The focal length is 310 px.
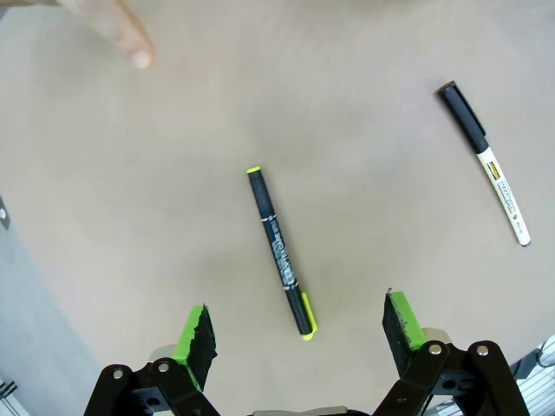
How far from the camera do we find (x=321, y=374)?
254 mm

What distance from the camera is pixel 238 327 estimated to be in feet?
0.81

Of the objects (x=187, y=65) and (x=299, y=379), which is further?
(x=299, y=379)

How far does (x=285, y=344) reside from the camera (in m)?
0.25

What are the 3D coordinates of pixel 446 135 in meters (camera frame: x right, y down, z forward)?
(0.113, -0.061, 0.190)

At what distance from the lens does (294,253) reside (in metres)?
0.23

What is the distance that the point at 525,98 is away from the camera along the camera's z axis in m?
0.17

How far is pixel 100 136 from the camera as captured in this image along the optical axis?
0.22 m

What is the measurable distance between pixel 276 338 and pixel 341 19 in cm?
24.7

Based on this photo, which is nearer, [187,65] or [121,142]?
[187,65]

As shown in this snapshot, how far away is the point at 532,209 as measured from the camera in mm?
193

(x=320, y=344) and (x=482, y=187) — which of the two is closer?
(x=482, y=187)

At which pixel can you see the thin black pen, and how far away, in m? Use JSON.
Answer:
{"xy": [279, 250], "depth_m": 0.215}

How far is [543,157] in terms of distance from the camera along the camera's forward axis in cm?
18.1

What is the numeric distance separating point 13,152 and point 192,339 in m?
0.29

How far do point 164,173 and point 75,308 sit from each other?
186 millimetres

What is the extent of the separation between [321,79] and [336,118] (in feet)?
0.09

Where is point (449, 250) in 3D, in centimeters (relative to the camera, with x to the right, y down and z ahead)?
(12.6, 2.0, 21.1)
